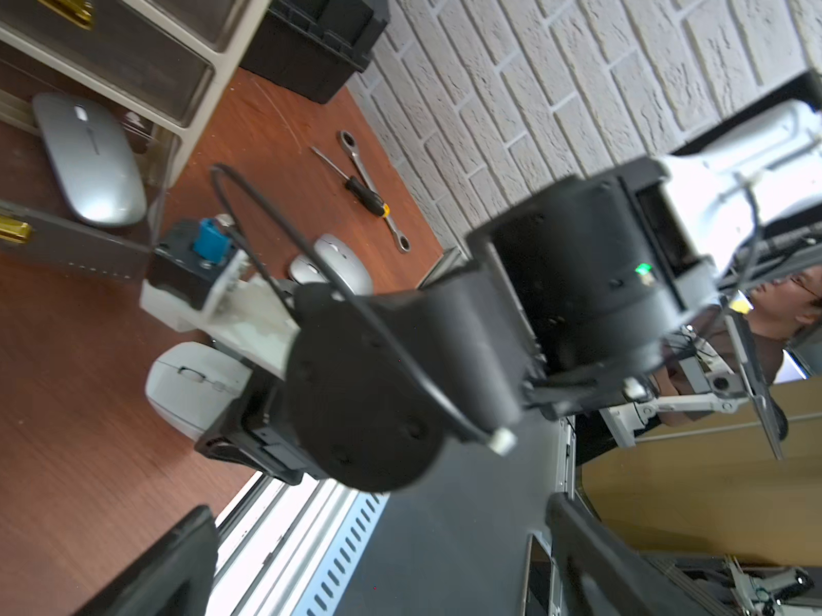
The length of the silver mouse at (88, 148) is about 10.5 cm.
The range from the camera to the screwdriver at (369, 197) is 57.4 cm.
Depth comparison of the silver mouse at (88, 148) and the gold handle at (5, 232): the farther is the silver mouse.
